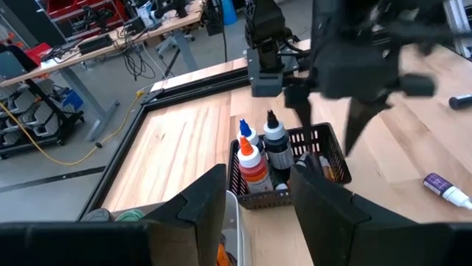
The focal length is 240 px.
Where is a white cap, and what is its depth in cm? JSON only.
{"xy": [274, 133], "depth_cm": 30.6}
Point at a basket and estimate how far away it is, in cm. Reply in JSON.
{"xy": [269, 199], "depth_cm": 31.0}
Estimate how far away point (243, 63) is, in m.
0.71
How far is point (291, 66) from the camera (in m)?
0.58
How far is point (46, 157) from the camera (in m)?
2.44
